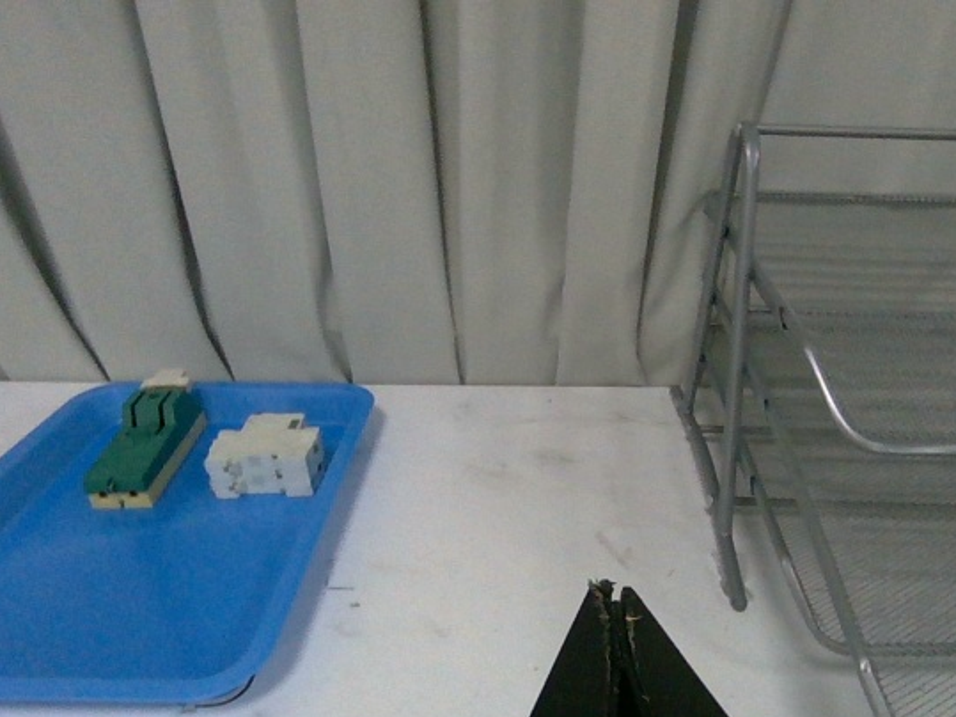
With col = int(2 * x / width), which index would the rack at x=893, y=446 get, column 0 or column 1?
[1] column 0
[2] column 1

[2] column 1

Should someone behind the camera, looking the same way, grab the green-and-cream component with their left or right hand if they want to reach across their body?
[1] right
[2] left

[1] right

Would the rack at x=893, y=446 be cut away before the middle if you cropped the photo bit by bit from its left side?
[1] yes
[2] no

[2] no

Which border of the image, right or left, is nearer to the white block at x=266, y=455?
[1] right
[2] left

[2] left

